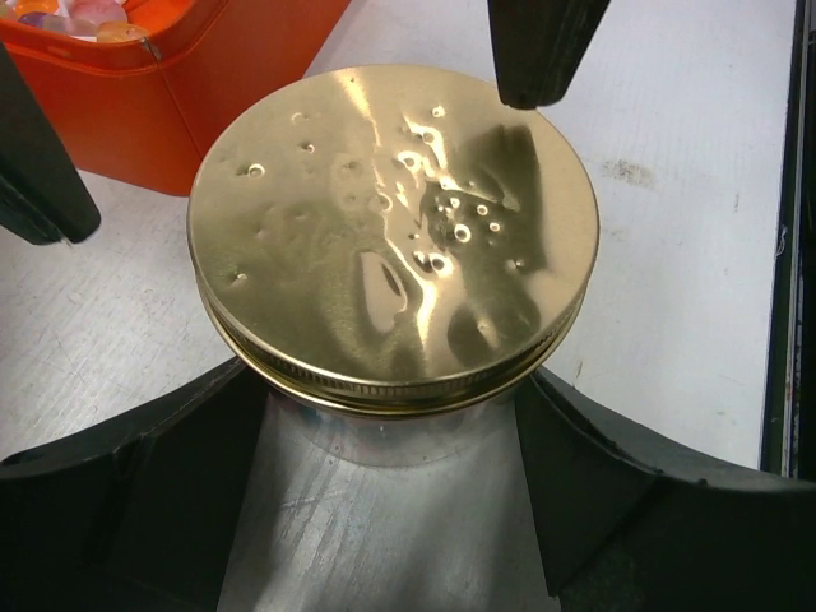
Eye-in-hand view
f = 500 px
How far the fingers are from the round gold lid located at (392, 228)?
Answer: About 2.5 inches
